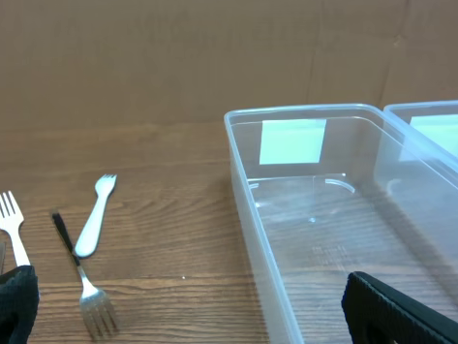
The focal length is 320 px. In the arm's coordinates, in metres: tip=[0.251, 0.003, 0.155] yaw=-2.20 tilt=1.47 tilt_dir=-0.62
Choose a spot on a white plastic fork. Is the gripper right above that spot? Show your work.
White plastic fork: pixel (10, 216)
Going straight down, the gripper lands: below the picture
Offset right in the picture ≈ -0.233 m
Offset up in the picture ≈ 0.235 m
Picture right, in the arm's axes = (cos(yaw), sin(yaw)) = (cos(-2.20), sin(-2.20)) = (-0.589, -0.808)
Picture up, in the arm's axes = (-sin(yaw), cos(yaw)) = (0.808, -0.589)
Move = offset right × picture right + offset up × picture up = -0.233 × (-0.589, -0.808) + 0.235 × (0.808, -0.589) = (0.327, 0.050) m
New position = tip + move = (0.251, 0.003) + (0.327, 0.050) = (0.578, 0.053) m
Length of the move = √(0.327² + 0.050²) = 0.331 m
Lined up (within 0.02 m)? 0.331 ≥ 0.02, so no
